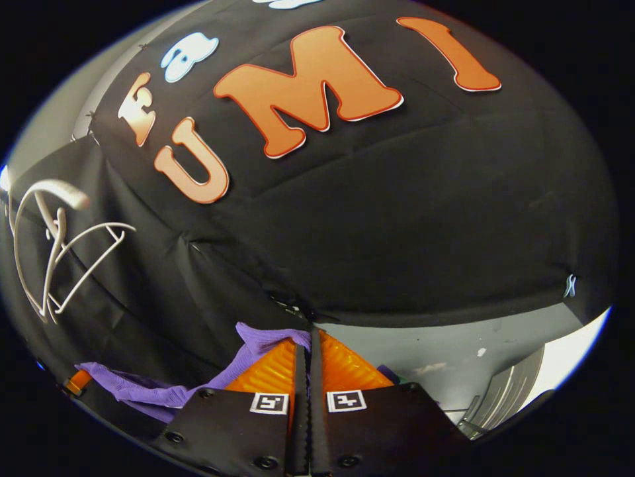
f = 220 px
Input: Report the depth value at pixel (x=412, y=315). Report lengths in centimetres. Roughly is fine. Write numbers in words.
Output: One hundred centimetres
Input: Could you estimate how far pixel (x=268, y=93) is from the camera (centimetres)? Roughly is fine. Write numbers in words.
Output: Thirty-eight centimetres
Input: which is nearer, pixel (x=352, y=311) or pixel (x=339, y=214)
Output: Pixel (x=339, y=214)
